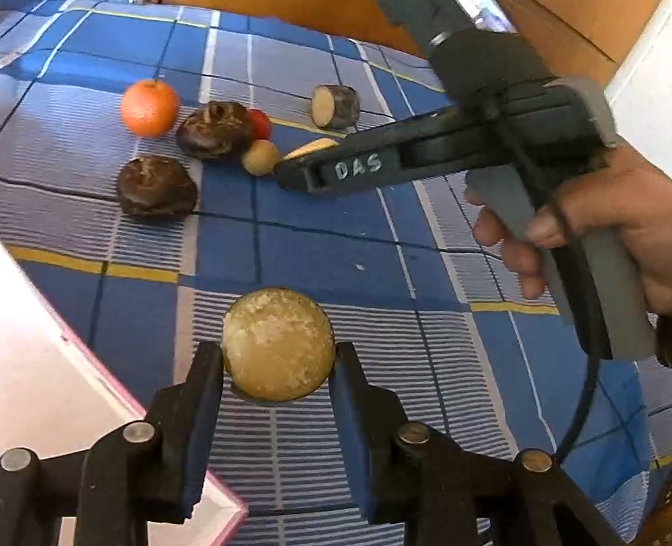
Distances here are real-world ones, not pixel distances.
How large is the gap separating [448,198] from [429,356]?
0.513ft

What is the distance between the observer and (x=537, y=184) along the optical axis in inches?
5.16

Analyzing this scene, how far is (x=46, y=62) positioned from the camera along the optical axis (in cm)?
23.7

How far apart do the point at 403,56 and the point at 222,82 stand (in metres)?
0.301

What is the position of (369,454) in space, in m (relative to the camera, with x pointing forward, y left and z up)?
(0.074, -0.007, -0.035)

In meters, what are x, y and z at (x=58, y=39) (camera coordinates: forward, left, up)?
(0.259, 0.237, 0.205)

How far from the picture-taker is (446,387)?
8.62 inches

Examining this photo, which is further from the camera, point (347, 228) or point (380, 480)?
point (347, 228)

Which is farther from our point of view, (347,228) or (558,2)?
(558,2)

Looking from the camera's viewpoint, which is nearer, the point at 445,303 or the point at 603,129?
the point at 603,129

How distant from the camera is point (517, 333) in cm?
26.8

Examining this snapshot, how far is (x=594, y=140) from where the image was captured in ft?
0.375

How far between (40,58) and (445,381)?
0.377 meters

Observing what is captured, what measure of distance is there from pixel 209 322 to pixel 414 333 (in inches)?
4.54

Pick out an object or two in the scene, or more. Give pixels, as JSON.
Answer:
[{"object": "yellow wedge-shaped fruit", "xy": [311, 147]}]

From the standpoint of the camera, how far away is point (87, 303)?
16.2 cm

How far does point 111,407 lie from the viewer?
0.137 meters

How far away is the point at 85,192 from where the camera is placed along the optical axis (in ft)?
0.638
